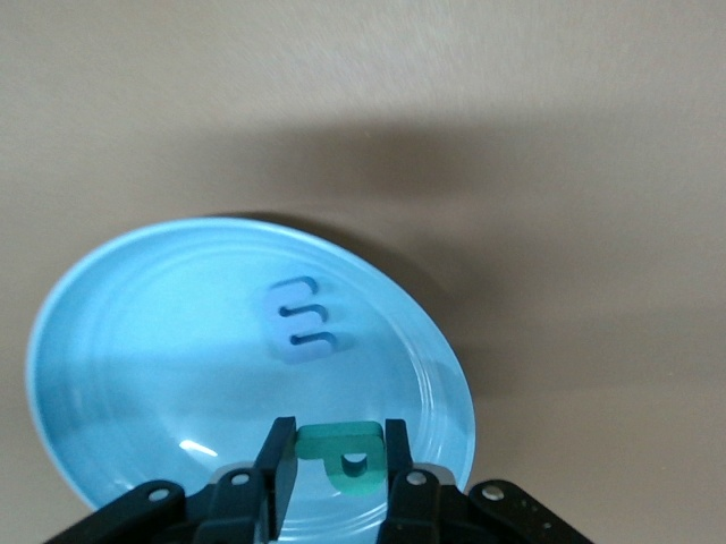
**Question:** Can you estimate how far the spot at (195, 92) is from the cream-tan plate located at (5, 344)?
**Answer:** I can't see the cream-tan plate here.

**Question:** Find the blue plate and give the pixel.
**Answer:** (136, 375)

